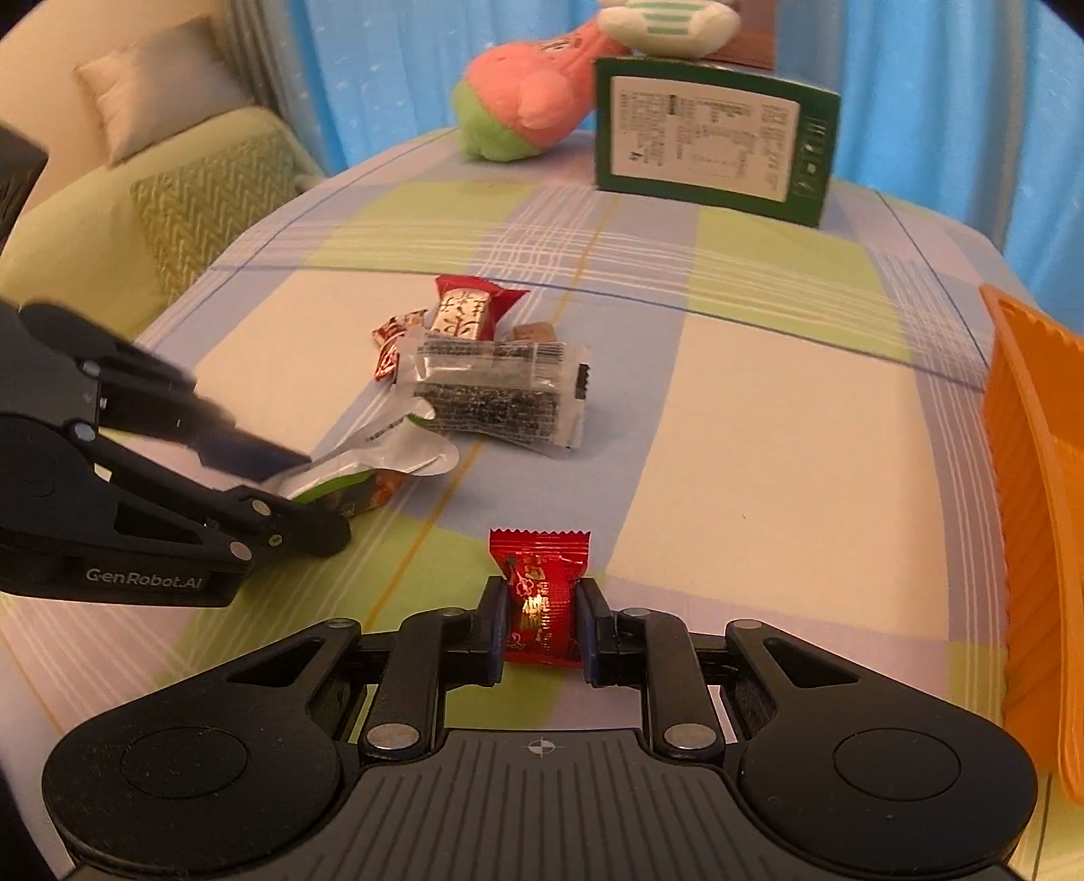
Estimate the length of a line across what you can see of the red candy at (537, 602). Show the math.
Physical size ~ 3.9 cm
Edges: (536, 663), (540, 532)
Size in the image = sqrt((540 - 536)**2 + (663 - 532)**2) = 131 px
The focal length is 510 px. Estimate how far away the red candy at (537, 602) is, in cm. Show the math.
Distance from the camera = focal length * physical size / size in the image = 510 * 3.9 / 131 = 15.2 cm
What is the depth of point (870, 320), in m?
0.274
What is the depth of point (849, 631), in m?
0.156
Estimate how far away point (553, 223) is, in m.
0.360
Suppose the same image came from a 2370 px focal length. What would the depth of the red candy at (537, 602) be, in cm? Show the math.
Distance from the camera = focal length * physical size / size in the image = 2370 * 3.9 / 131 = 70.6 cm
